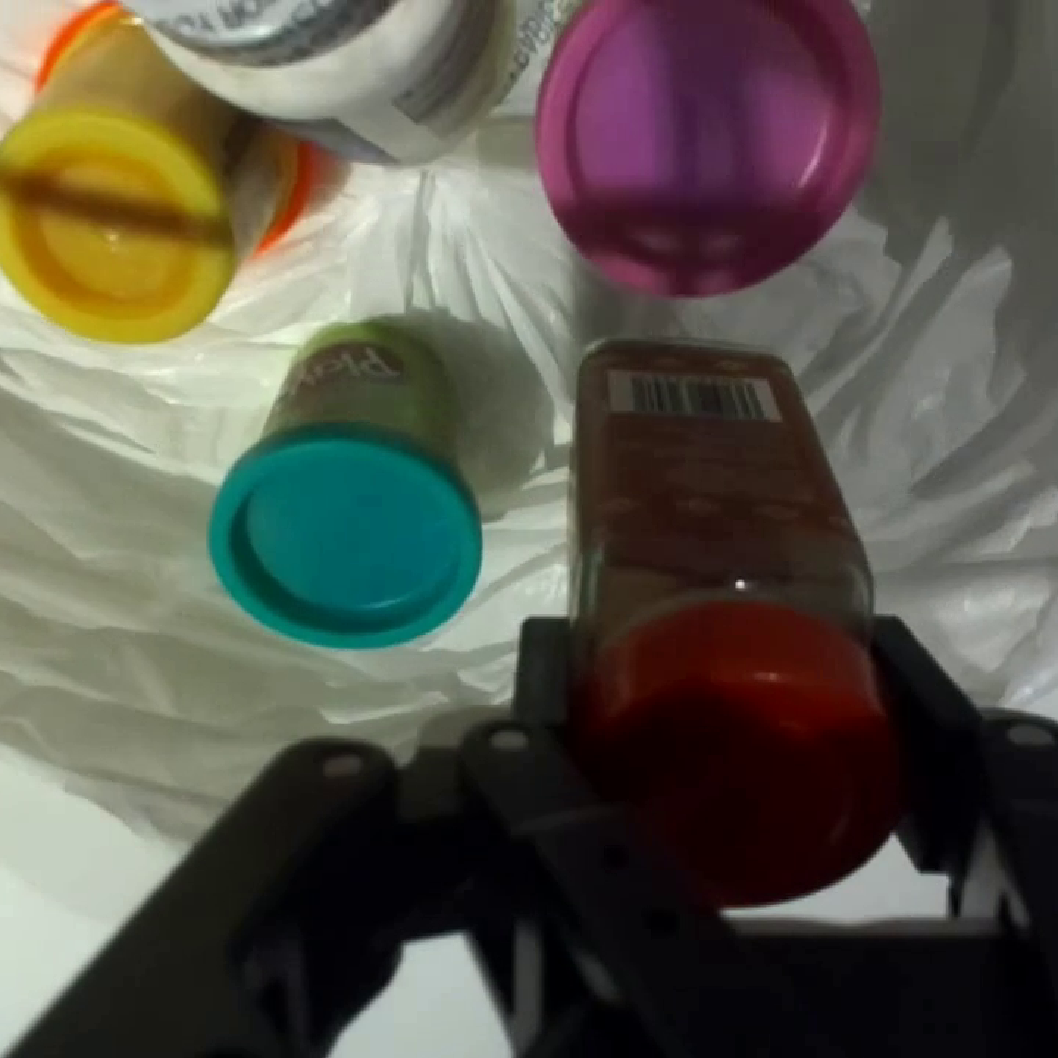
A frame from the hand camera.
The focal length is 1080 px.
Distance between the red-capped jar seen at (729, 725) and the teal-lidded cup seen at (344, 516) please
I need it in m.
I get 0.093 m.
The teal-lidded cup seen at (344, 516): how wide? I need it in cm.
Around 4.6 cm, I'd say.
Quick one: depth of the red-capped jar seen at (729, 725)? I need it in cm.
13.2 cm, roughly.
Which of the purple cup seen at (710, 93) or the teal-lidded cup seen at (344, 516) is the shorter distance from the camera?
The nearer one is the purple cup.
